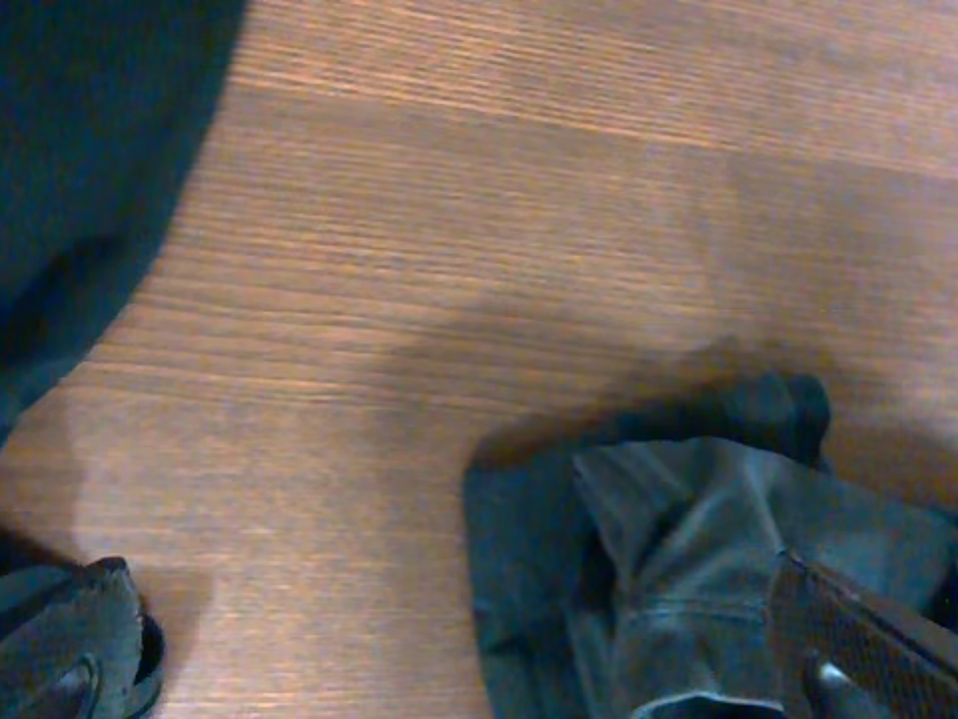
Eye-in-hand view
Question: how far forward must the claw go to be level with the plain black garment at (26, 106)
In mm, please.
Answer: 133

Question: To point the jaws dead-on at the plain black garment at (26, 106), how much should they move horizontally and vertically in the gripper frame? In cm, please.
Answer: 12.7 to the left / 5.6 up

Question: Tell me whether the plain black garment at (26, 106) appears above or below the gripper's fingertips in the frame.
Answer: above

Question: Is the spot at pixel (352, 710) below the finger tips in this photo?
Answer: yes

